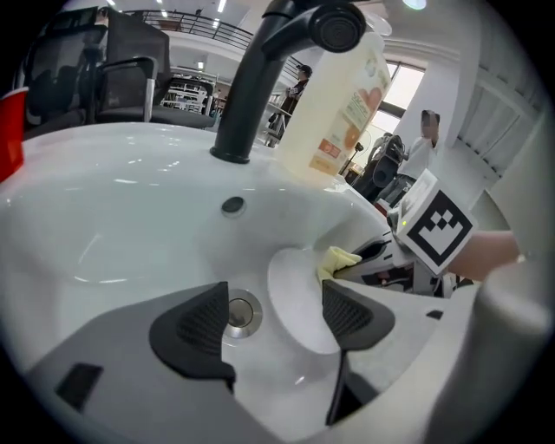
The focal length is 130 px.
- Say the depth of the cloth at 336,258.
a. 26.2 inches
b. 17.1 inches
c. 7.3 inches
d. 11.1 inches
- c
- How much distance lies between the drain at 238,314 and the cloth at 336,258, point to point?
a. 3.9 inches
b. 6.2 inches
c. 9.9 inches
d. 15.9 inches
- b
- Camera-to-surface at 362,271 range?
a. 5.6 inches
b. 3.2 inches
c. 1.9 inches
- a
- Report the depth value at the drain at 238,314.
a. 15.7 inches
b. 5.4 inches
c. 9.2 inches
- b
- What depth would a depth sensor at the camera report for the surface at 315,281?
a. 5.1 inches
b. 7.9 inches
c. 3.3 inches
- b
